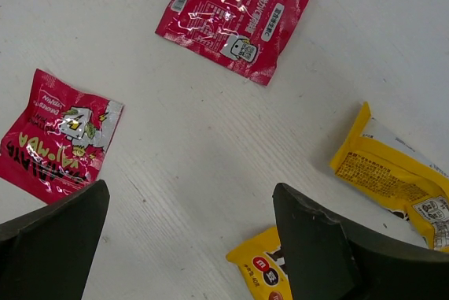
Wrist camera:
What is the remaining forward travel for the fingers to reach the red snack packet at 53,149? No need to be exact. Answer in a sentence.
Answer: Ignoring sideways offset, the red snack packet at 53,149 is ahead of the fingertips along the gripper's pointing direction by 9 cm.
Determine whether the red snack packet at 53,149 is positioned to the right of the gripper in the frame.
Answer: no
